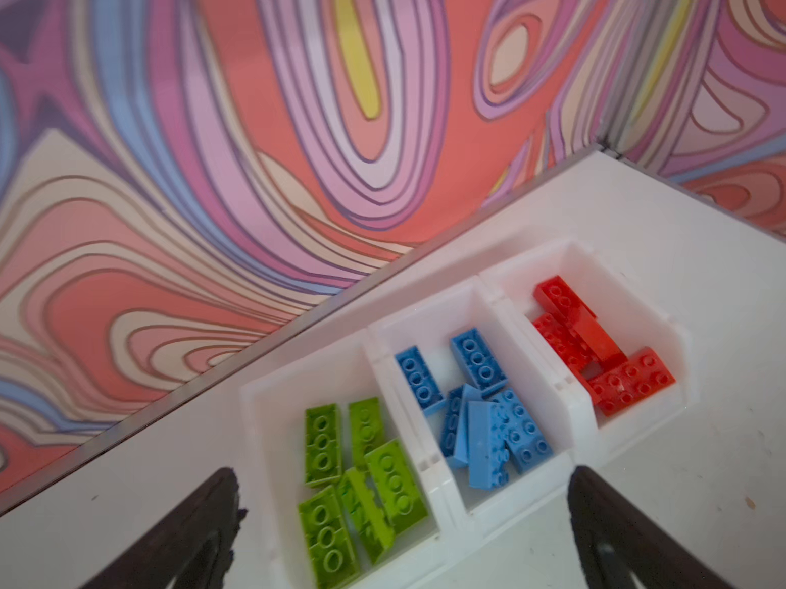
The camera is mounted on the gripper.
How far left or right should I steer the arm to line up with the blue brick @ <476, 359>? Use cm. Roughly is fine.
8 cm to the right

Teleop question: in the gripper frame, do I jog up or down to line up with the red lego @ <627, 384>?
Down

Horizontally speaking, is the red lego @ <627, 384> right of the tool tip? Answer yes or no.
Yes

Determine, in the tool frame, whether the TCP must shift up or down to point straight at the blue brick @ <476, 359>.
Down

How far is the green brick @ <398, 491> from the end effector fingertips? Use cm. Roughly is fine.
22 cm

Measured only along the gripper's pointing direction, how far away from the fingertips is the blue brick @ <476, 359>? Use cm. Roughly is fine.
23 cm

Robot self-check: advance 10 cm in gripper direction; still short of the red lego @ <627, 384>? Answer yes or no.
Yes

